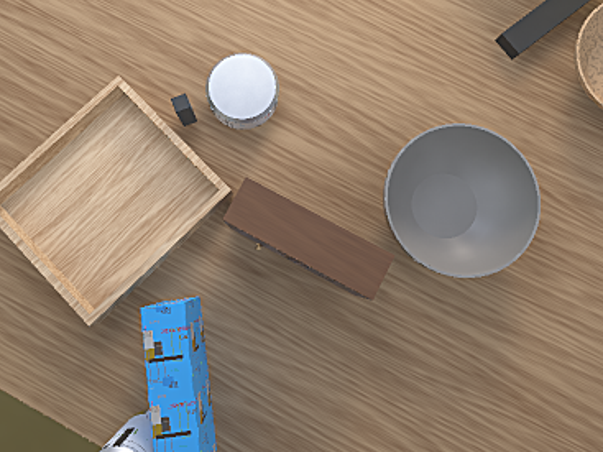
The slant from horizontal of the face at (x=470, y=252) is 40°.
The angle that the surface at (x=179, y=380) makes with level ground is 0°.
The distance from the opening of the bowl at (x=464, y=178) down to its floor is 6.0cm.
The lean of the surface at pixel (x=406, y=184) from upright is 56°.
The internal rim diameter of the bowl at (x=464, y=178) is 15.9cm.
